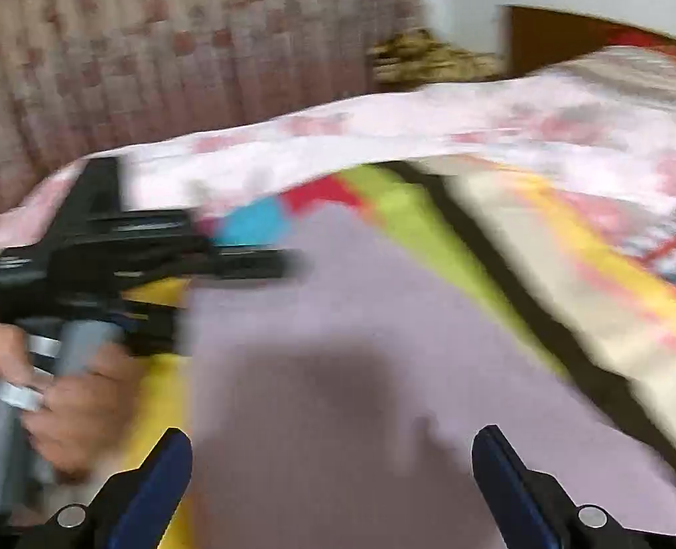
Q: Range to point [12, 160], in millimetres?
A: The camera is 1287 millimetres from point [12, 160].
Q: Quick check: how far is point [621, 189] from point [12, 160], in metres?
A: Roughly 2.040 metres in a straight line.
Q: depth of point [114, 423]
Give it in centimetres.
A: Depth: 18.6 centimetres.
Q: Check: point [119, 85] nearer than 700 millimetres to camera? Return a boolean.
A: False
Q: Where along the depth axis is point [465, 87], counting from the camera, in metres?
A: Depth: 1.165 metres.
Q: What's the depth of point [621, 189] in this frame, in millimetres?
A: I'd estimate 673 millimetres.
